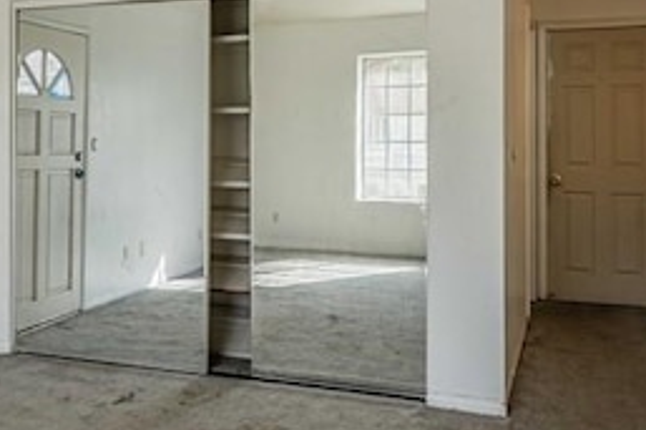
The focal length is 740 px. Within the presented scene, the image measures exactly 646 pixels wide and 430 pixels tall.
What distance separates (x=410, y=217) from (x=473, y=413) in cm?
102

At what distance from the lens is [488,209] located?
3353mm

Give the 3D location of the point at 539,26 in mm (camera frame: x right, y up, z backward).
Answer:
(1596, 1420, -5466)

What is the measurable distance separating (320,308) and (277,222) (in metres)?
0.63

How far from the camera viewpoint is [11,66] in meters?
4.05

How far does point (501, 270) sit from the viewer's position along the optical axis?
3.37 metres

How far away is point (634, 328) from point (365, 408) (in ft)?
7.61

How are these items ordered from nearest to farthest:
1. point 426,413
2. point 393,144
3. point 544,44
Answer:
1. point 426,413
2. point 393,144
3. point 544,44

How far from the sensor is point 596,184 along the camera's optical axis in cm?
559

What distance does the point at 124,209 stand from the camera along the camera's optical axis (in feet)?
14.5

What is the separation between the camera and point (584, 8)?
5.32 metres

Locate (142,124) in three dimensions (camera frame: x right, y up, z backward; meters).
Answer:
(-1.07, 0.54, -4.25)

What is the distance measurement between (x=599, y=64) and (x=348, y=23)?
2.47 m

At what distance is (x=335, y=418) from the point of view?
3.39m

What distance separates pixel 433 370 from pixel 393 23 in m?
1.73

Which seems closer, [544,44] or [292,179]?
[292,179]

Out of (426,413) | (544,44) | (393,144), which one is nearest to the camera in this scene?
(426,413)

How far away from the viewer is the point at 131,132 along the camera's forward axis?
14.1 ft

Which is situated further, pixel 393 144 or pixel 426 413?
pixel 393 144

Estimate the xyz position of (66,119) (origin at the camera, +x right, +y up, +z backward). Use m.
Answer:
(-1.53, 0.58, -4.26)

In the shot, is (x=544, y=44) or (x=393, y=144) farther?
(x=544, y=44)

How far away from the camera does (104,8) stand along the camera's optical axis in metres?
4.02

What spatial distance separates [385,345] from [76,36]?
2.47 metres
